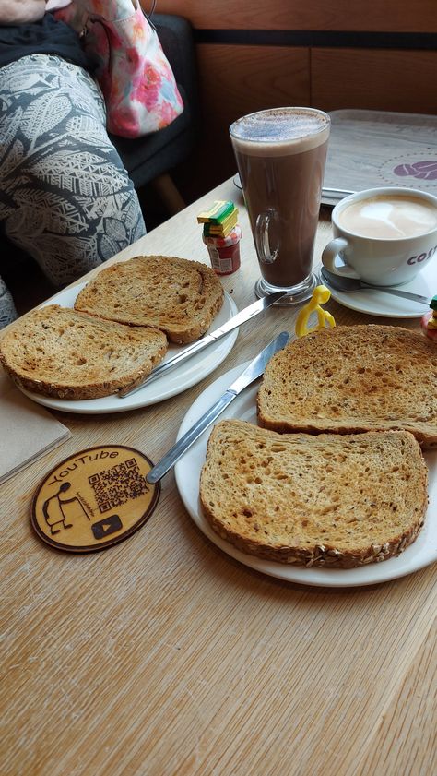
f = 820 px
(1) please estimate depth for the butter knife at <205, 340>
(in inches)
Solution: 27
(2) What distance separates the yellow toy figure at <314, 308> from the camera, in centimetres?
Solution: 65
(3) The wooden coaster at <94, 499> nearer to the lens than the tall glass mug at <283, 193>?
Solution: yes
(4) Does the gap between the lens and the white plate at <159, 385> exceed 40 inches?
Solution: no
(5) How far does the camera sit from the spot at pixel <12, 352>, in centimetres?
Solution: 69
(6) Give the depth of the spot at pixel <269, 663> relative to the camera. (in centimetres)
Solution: 48
